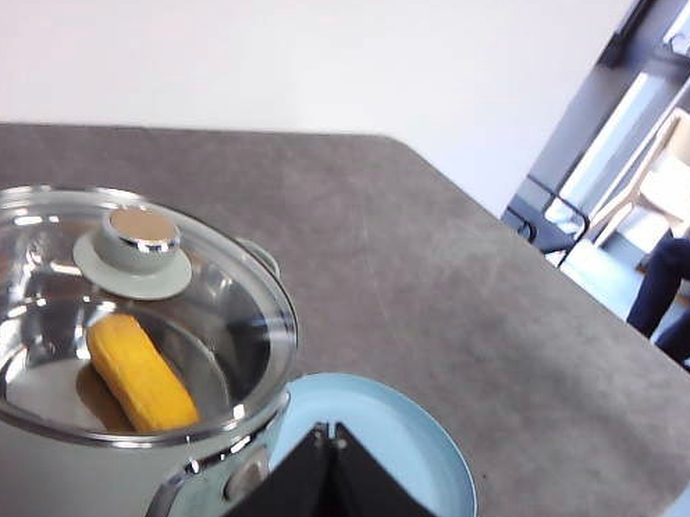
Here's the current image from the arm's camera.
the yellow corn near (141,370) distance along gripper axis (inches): 11
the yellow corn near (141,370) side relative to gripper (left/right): left
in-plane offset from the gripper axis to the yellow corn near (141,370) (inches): 5 to the left; 4 down
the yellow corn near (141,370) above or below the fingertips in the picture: above
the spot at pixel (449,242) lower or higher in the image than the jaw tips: higher
